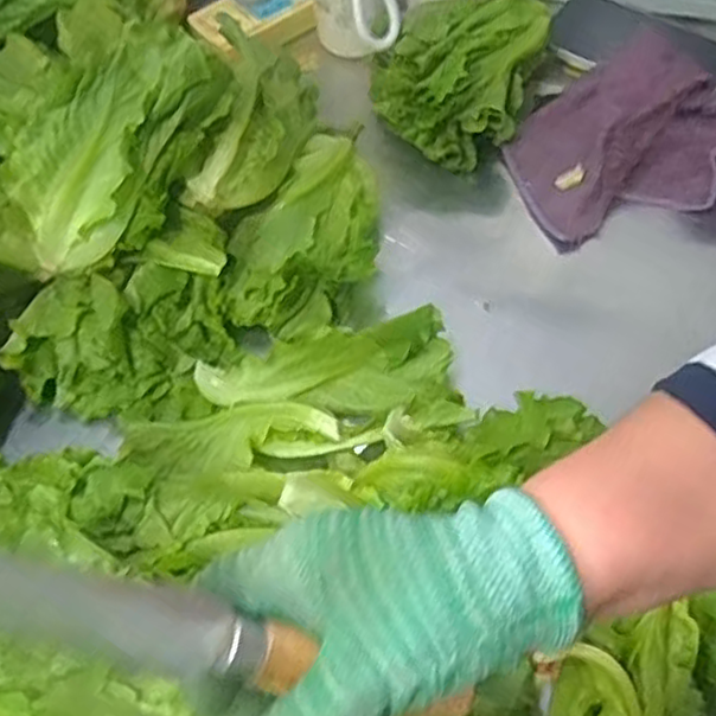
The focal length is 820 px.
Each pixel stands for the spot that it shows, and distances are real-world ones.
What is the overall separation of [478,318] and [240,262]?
788mm

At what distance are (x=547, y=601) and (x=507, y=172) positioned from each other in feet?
1.623

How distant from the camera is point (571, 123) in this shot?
661mm

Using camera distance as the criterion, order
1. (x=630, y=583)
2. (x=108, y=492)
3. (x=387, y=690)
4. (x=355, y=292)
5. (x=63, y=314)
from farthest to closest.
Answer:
(x=355, y=292), (x=63, y=314), (x=108, y=492), (x=630, y=583), (x=387, y=690)

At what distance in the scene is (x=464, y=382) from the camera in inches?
53.95

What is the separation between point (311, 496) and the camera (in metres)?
0.475

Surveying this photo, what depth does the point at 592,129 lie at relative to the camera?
2.133ft

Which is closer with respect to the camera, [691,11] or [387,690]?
[387,690]

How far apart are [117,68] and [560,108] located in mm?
349

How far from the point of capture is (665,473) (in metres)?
0.275

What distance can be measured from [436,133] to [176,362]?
27.8cm

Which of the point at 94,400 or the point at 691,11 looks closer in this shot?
the point at 94,400

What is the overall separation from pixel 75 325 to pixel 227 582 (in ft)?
1.144

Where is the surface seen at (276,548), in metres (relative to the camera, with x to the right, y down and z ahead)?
(-0.026, 0.060, 0.265)

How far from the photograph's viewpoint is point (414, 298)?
1347 millimetres

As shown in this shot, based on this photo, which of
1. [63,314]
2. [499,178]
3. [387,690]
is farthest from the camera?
[499,178]

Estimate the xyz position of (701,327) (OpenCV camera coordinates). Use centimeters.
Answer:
(49.6, -4.4, 117.6)

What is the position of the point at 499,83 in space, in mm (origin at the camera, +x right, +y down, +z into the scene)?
(116, -225, 667)

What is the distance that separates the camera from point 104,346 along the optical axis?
549 millimetres

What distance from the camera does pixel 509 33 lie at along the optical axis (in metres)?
0.688

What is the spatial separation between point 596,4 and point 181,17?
396mm

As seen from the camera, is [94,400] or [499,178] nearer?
[94,400]

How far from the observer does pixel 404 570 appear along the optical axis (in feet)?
0.825
